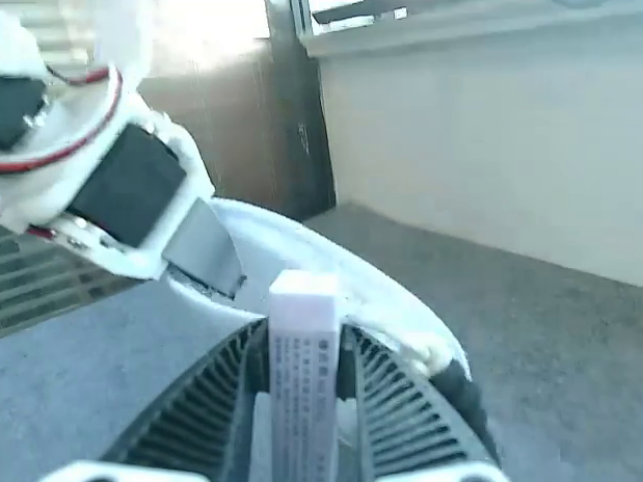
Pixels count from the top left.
From the camera's viewpoint, the farther of pixel 59,294 and pixel 160,473 is pixel 59,294.
Weighing pixel 499,111 against pixel 33,269 for camera distance, the nearer is pixel 499,111.
Pixel 59,294 lies at a distance from pixel 160,473 of about 67.0 centimetres.
Checking pixel 348,89 against pixel 399,442, the one with less depth is pixel 399,442.
The straight-line distance between pixel 33,269 and pixel 524,321 is 60.8 centimetres.
